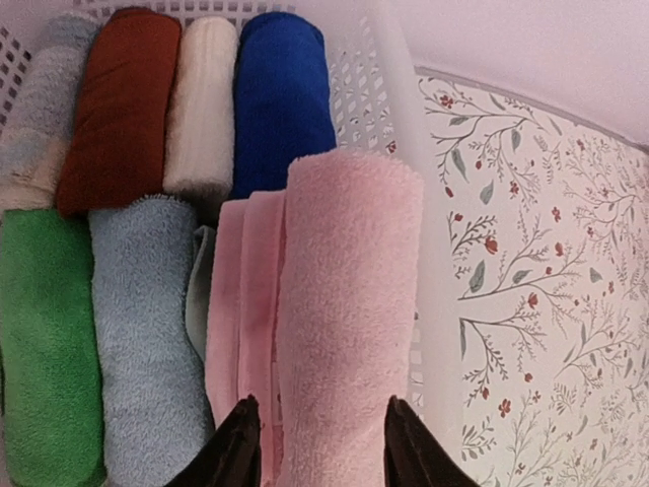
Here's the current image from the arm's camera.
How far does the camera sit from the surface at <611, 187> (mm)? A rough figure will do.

375 mm.

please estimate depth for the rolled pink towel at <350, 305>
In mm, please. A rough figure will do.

116 mm.

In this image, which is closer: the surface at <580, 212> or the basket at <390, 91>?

The basket at <390, 91>.

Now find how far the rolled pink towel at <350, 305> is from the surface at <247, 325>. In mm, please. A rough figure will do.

46 mm.

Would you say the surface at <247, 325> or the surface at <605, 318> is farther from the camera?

The surface at <605, 318>.

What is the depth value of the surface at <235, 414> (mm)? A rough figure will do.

80 mm.

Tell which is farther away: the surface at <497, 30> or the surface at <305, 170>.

The surface at <497, 30>.

